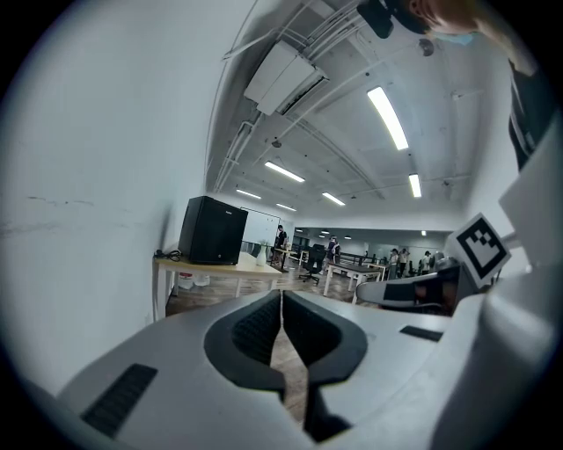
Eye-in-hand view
Which one is more in the foreground, the spot at pixel (372,167) or the spot at pixel (250,283)? Answer in a sentence.
Pretty sure it's the spot at pixel (250,283).
nearer the camera? the spot at pixel (279,205) or the spot at pixel (362,133)
Tell me briefly.
The spot at pixel (362,133), it seems.
Which is the far one, the spot at pixel (397,212) or the spot at pixel (306,150)? Answer in a sentence.
I think the spot at pixel (397,212).
What is the depth value of the spot at pixel (316,165)? Answer in a sentence.
The spot at pixel (316,165) sits about 4.10 m away.
I need the actual distance from the spot at pixel (250,283) to the spot at pixel (362,133), not the on-screen one. Answer in a sentence.
That's roughly 4.21 m.
